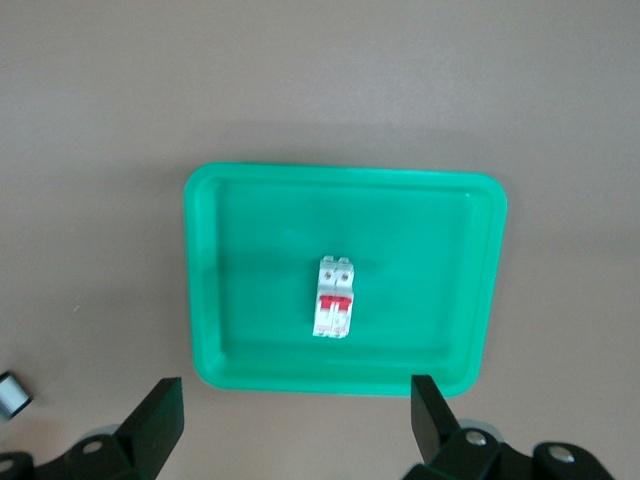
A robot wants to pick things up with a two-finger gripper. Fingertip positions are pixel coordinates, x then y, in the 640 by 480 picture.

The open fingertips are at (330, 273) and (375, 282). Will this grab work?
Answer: No

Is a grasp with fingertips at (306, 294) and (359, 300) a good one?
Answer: Yes

